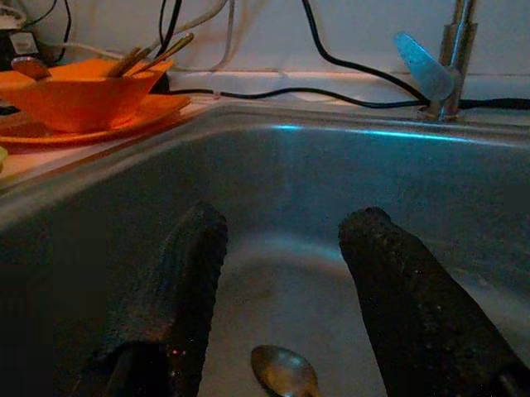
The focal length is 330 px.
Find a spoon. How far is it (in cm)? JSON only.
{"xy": [286, 371], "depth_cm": 29.1}
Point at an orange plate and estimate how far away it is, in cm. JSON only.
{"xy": [157, 112], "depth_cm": 37.2}
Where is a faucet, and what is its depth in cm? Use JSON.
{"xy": [447, 58], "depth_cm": 31.3}
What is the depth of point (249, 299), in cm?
35.6
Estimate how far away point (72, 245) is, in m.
0.239
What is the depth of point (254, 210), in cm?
38.6
